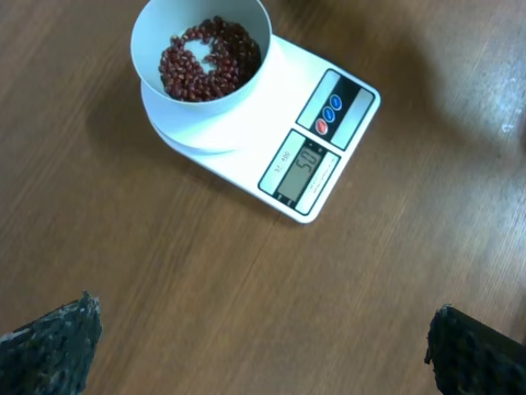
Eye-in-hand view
Tell me whether the display near [302, 169] is left or right of the end effector.
Right
Distance, please: fingertips to the scale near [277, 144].
26.1 cm
Would the gripper still be short of the display near [302, 169] after advancing 60 cm in the direction it points? Write 1 for yes and 0 for no.
0
